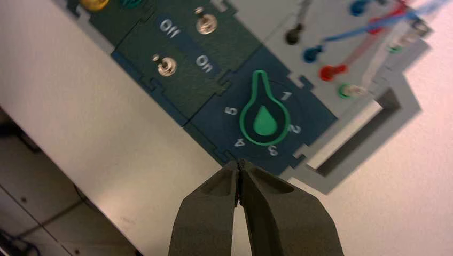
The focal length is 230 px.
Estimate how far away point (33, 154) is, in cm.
50.0
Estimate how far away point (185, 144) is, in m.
0.313
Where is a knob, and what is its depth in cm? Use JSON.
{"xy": [264, 113], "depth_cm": 19.5}
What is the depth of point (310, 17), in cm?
20.3
